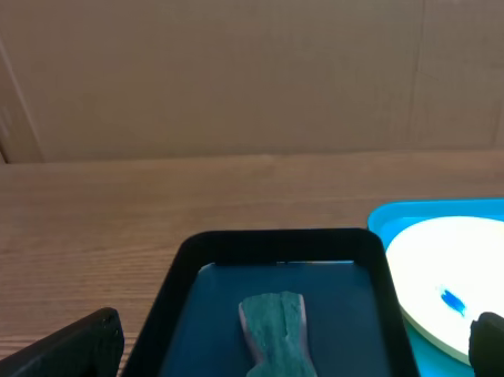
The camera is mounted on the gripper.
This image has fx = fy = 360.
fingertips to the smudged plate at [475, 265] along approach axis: 22 centimetres
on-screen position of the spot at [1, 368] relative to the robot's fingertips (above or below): below
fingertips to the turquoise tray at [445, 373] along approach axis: 11 centimetres
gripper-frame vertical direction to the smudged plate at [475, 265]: down
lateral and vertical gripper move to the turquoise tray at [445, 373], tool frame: right 11 centimetres, down 16 centimetres
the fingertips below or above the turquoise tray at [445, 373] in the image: above
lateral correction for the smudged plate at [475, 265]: right
